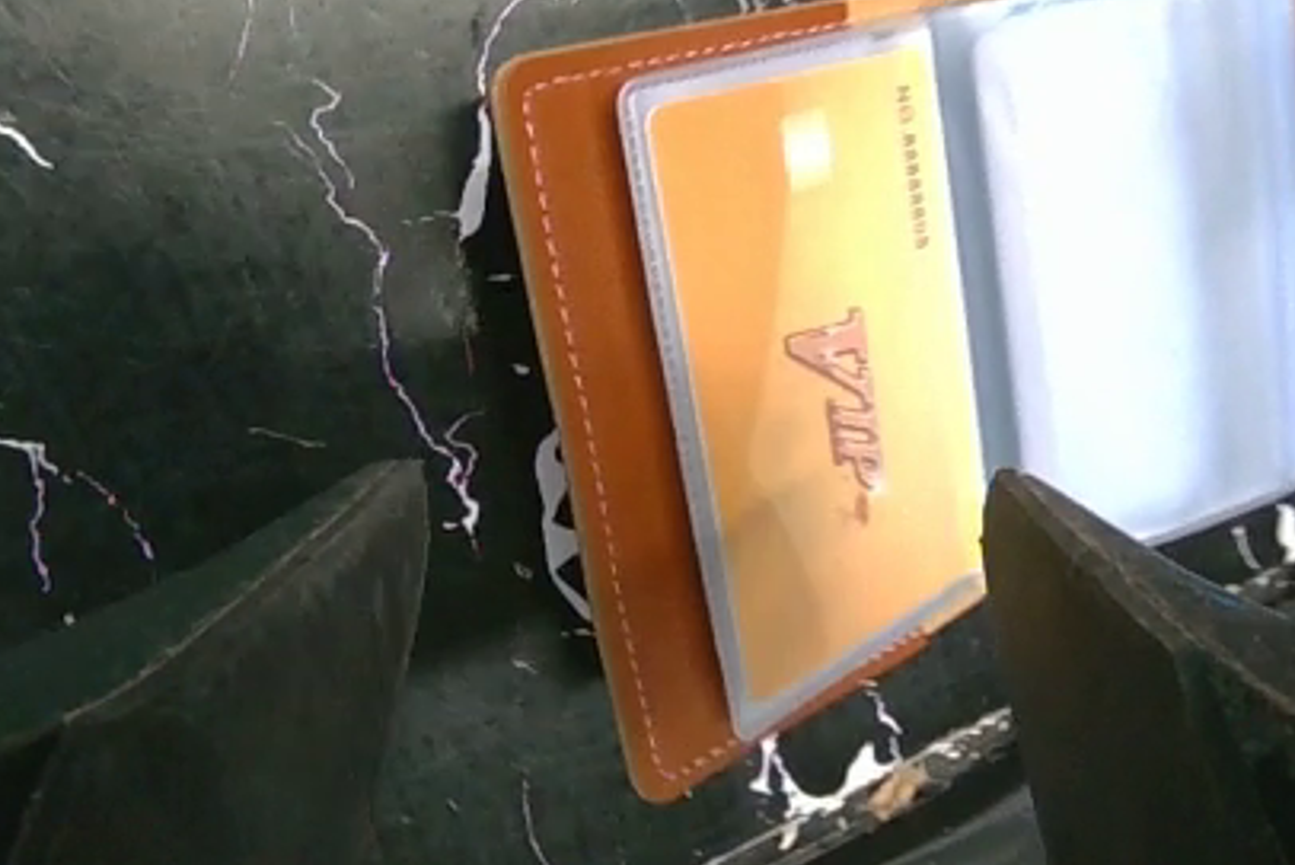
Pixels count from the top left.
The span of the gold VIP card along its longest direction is 9cm.
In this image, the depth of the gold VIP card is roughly 17cm.
